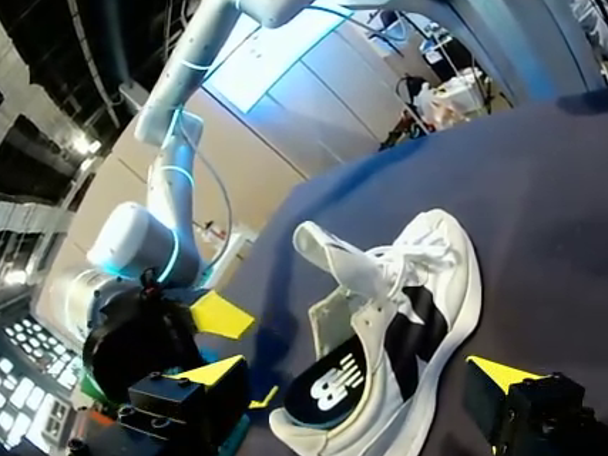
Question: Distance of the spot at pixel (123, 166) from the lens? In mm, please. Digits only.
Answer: 2008

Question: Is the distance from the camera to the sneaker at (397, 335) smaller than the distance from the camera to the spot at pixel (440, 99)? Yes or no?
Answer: Yes

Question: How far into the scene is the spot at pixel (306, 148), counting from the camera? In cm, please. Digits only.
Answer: 240.3

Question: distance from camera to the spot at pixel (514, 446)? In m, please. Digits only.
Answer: 0.048

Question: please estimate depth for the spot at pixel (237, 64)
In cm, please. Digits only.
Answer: 185.9

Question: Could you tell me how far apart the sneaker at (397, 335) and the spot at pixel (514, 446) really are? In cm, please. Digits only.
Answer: 15.7

